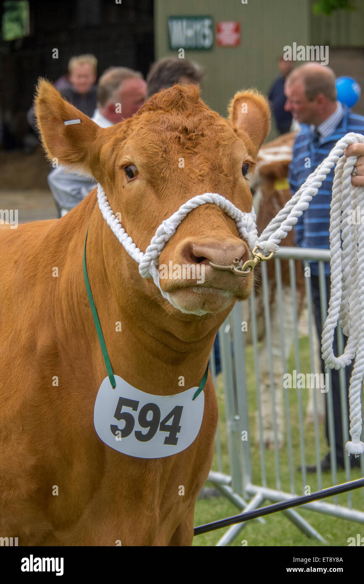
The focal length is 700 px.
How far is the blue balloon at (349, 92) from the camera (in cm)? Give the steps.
Edges: (348, 76), (348, 108)
Real size ≈ 35.2 cm
Size in the image = 108 - 76 = 32 px
Distance from the camera = focal length · real size / size in the image = 700 · 35.2 / 32 = 770.0 cm
